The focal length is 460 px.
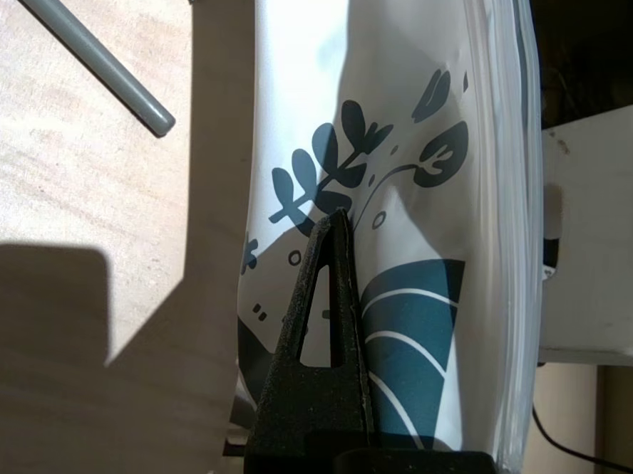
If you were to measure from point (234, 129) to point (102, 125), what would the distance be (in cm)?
5.7

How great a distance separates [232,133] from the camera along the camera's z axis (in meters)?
0.211

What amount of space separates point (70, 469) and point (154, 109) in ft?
0.450

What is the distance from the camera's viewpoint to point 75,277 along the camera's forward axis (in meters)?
0.168

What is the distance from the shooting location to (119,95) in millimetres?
179

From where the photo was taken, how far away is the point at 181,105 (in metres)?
0.197

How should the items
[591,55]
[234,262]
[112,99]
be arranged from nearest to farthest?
1. [112,99]
2. [234,262]
3. [591,55]

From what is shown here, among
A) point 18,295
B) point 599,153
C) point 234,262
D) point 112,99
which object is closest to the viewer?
point 18,295

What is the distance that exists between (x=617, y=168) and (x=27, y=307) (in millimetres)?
290

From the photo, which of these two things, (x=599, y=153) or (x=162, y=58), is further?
(x=599, y=153)

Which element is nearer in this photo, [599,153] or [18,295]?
[18,295]

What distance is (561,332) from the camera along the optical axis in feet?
0.846

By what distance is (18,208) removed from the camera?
16.0 cm

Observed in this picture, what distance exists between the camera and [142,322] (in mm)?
181

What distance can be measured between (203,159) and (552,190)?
21.5cm

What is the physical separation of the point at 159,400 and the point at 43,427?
0.041 metres

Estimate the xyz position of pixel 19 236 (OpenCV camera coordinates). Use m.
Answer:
(-0.104, 0.000, 0.159)

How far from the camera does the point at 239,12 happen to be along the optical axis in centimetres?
21.7

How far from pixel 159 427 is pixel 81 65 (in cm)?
14.4

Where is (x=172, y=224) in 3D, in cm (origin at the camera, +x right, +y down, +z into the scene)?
(-6.0, -0.5, 19.1)

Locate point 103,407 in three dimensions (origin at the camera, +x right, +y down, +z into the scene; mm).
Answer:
(-80, 64, 170)

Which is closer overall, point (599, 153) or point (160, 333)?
point (160, 333)

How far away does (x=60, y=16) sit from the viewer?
0.166m
